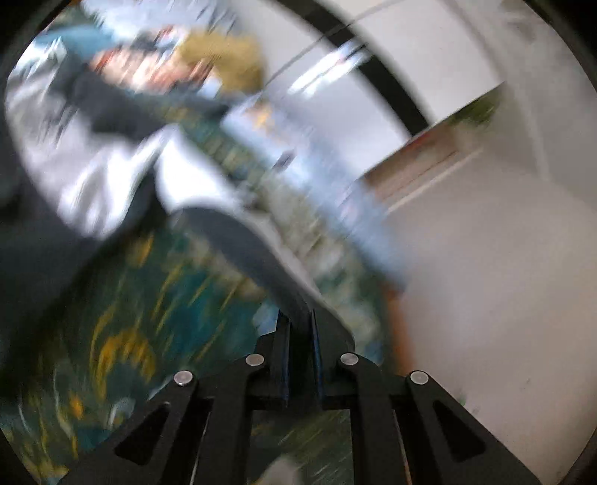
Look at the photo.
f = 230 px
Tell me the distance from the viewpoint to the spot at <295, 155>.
The spot at <295, 155> sits about 53.9 cm away.
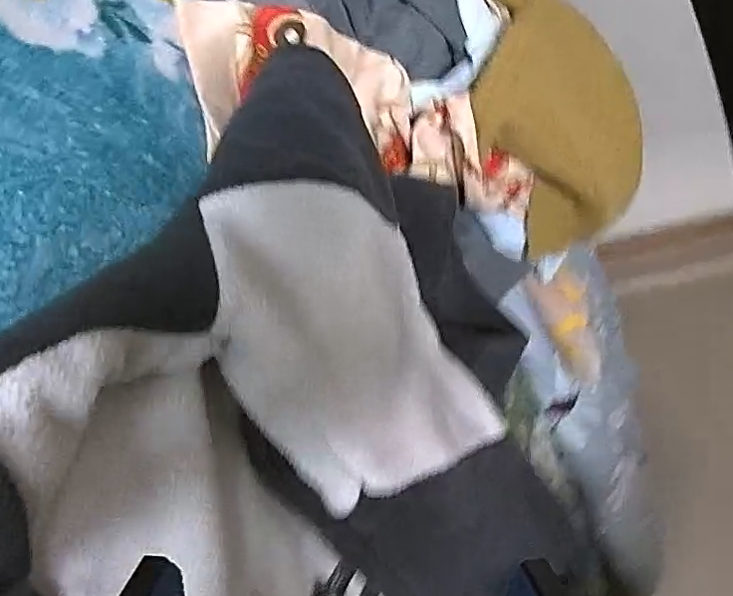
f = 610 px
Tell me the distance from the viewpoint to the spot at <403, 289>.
The spot at <403, 289> sits about 25.8 cm away.
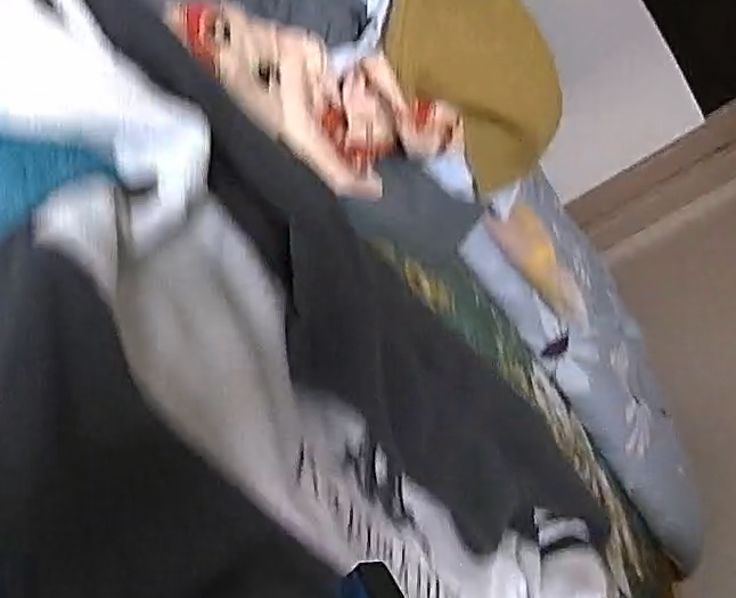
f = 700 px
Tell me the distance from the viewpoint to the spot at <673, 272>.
The spot at <673, 272> sits about 303.4 cm away.
